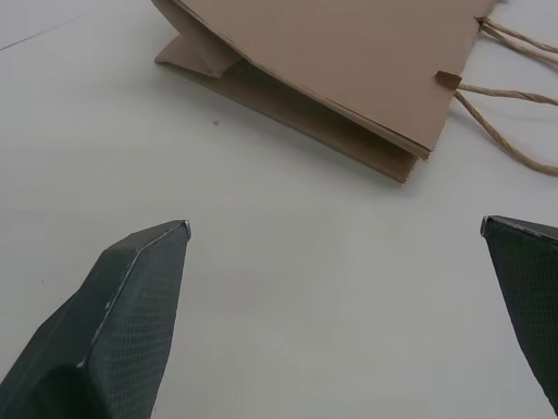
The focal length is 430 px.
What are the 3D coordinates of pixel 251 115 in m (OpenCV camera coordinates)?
(-0.014, -0.047, 0.216)

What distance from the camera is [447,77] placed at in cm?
20.4

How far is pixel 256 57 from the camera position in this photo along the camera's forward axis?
0.620 feet

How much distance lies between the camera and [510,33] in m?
0.258

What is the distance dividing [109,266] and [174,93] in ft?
0.562

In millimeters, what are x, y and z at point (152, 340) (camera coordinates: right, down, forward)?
(-22, 22, 74)

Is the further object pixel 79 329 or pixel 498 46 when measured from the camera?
pixel 498 46

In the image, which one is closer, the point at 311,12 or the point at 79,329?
the point at 79,329

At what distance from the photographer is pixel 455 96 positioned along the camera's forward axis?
0.731ft

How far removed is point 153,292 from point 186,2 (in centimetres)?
16.1

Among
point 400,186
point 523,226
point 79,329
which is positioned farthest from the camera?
point 400,186

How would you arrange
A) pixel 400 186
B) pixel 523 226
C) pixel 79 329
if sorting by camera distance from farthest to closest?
1. pixel 400 186
2. pixel 523 226
3. pixel 79 329

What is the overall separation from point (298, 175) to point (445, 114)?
0.072m

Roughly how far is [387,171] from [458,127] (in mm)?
59

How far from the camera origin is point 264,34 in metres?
0.197

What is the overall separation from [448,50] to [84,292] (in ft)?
0.714

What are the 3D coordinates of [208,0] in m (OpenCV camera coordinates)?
(-0.033, -0.097, 0.198)

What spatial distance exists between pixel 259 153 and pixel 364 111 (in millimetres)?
53

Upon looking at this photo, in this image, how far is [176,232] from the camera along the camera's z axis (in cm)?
9.3

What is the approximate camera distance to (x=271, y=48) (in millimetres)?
194

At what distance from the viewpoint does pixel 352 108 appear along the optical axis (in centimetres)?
18.4

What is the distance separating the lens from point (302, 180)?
19.8 centimetres

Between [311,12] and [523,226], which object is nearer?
[523,226]
